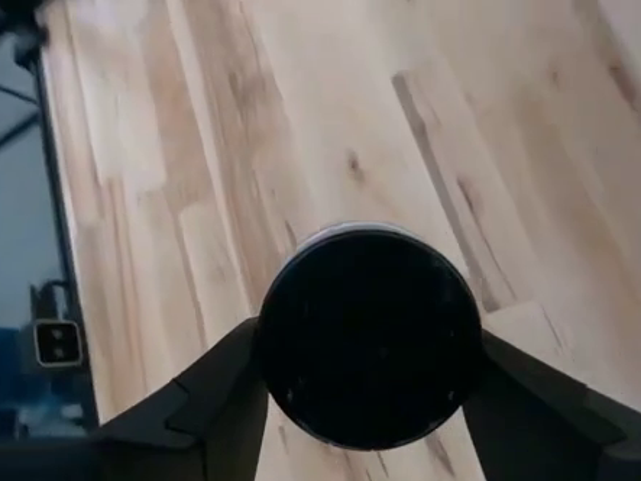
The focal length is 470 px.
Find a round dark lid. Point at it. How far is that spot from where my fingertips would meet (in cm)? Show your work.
Where the fingertips would meet: at (366, 346), depth ≈ 10.9 cm
Round dark lid: at (369, 349), depth ≈ 9.0 cm
Forward = object depth - fingertip depth = 9.0 - 10.9 = -1.9 cm
Right of the fingertips ≈ -0.1 cm
Down from the fingertips ≈ -0.2 cm
Distance = √(forward² + right² + down²) = √((-1.9)² + (-0.1)² + (-0.2)²) = 1.9 cm
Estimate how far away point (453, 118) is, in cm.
34.4
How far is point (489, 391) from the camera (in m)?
0.087
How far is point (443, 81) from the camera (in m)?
0.351
